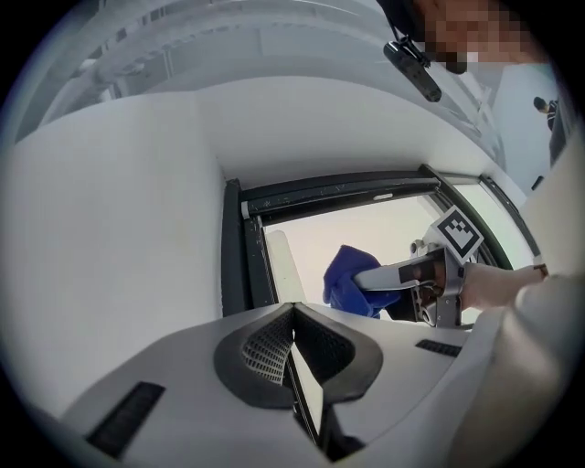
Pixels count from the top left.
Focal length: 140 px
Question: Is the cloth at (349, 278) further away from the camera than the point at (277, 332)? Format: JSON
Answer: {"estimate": true}

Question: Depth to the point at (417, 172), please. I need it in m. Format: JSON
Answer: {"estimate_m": 0.528}

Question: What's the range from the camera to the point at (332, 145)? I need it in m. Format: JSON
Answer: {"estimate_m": 0.367}

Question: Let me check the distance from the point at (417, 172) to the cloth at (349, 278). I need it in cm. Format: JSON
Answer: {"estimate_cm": 75.7}

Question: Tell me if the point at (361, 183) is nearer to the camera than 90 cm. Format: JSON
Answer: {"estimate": true}

